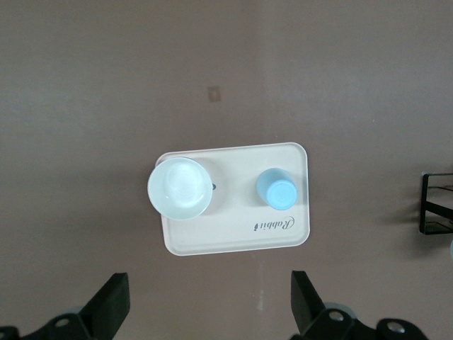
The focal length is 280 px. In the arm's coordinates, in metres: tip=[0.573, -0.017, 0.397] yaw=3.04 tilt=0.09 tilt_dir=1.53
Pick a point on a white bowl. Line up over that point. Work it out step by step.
White bowl: at (180, 183)
Spot straight below the gripper: (222, 169)
Error right in the image ≈ -0.084 m
Error up in the image ≈ -0.023 m
Image right, in the arm's axes = (cos(yaw), sin(yaw)) = (cos(3.04), sin(3.04)) = (-0.995, 0.101)
Image up, in the arm's axes = (-sin(yaw), cos(yaw)) = (-0.101, -0.995)
Move = error right * image right + error up * image up = -0.084 * (-0.995, 0.101) + (-0.023) * (-0.101, -0.995) = (0.086, 0.014) m
Goal = tip + move = (0.573, -0.017) + (0.086, 0.014) = (0.659, -0.003) m
Distance to move = sqrt(0.086^2 + 0.014^2) = 0.087 m
Lined up already (within 0.02 m)? 0.087 >= 0.02, so no
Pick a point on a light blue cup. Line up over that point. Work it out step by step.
Light blue cup: at (276, 188)
Spot straight below the gripper: (222, 169)
Error right in the image ≈ 0.096 m
Error up in the image ≈ -0.020 m
Image right, in the arm's axes = (cos(yaw), sin(yaw)) = (cos(3.04), sin(3.04)) = (-0.995, 0.101)
Image up, in the arm's axes = (-sin(yaw), cos(yaw)) = (-0.101, -0.995)
Move = error right * image right + error up * image up = 0.096 * (-0.995, 0.101) + (-0.020) * (-0.101, -0.995) = (-0.094, 0.030) m
Goal = tip + move = (0.573, -0.017) + (-0.094, 0.030) = (0.479, 0.013) m
Distance to move = sqrt((-0.094)^2 + 0.030^2) = 0.099 m
Lined up already (within 0.02 m)? 0.099 >= 0.02, so no
